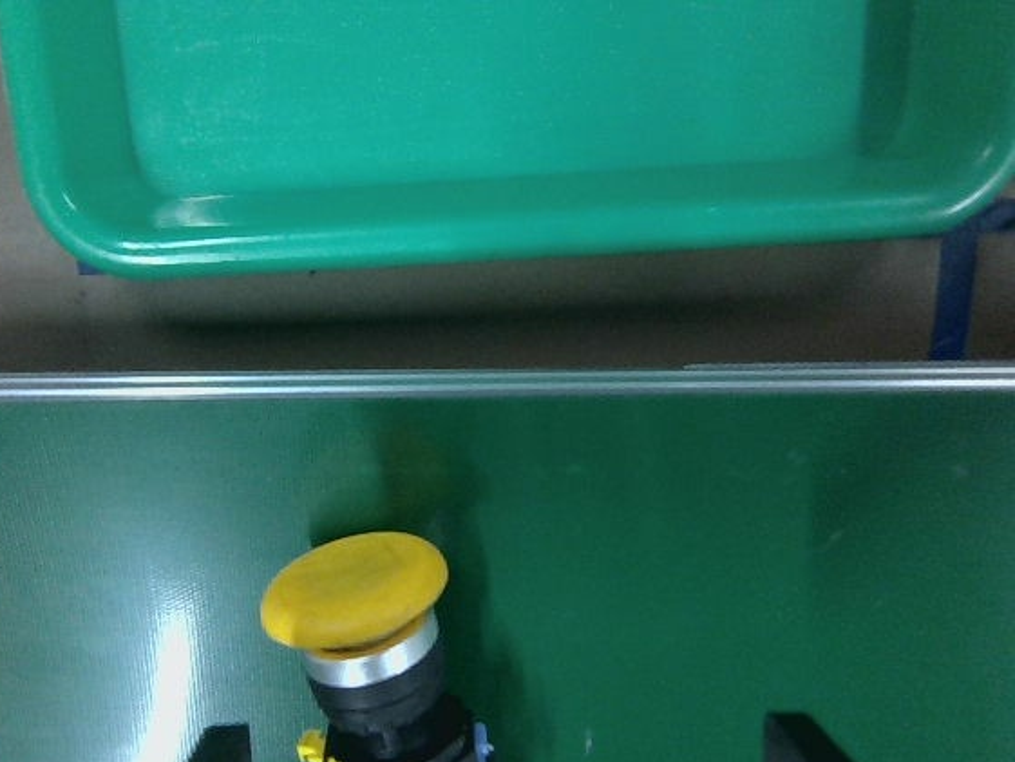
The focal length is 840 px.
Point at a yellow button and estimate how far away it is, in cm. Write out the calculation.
Pixel: (357, 589)
Edge pixels: (267, 634), (436, 550)
Span in the image = sqrt((436 - 267)^2 + (634 - 550)^2) = 189 px
Actual span ≈ 3.8 cm
Depth = focal length * actual span / span in the image = 840 * 3.8 / 189 = 16.9 cm
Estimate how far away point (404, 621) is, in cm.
16.8
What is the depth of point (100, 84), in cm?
22.0
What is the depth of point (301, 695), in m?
0.197
